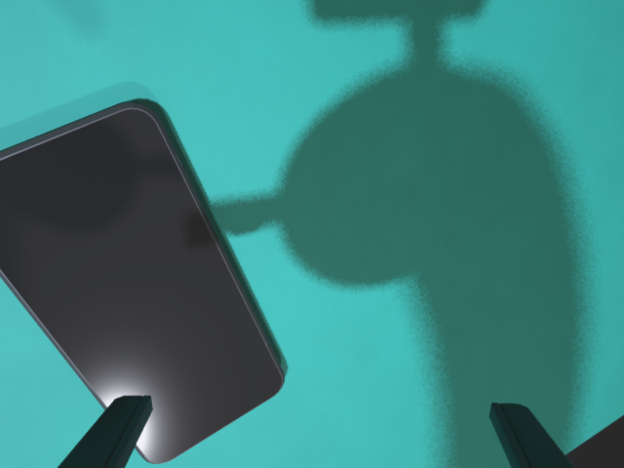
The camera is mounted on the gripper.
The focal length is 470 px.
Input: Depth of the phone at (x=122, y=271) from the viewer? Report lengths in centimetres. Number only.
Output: 17.2
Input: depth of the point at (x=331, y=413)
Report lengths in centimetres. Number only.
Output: 25.1
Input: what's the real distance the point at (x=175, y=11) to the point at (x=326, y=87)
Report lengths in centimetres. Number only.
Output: 6.2
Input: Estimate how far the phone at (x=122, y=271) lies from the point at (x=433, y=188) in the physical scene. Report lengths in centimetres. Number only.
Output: 14.6
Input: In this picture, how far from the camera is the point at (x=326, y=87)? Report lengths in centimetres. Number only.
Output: 19.1
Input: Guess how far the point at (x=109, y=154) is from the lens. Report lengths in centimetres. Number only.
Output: 15.8
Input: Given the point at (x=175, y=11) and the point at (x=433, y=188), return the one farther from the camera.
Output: point at (x=433, y=188)
